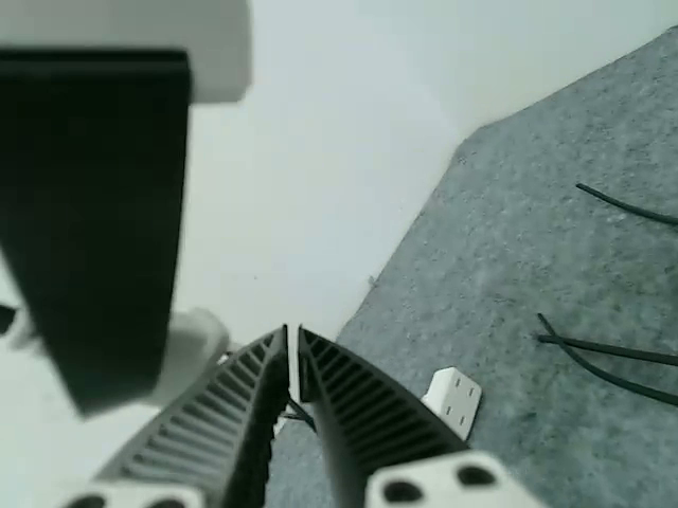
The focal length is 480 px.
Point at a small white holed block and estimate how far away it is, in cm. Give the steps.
Pixel: (453, 396)
Edges: (432, 376), (475, 416)
Size in the image = sqrt((475 - 432)^2 + (416 - 376)^2) = 59 px
Real size ≈ 3.9 cm
Distance = focal length * real size / size in the image = 480 * 3.9 / 59 = 31.7 cm
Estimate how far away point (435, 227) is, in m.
0.620
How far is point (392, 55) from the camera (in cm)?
73.0
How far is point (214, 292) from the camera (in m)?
0.524
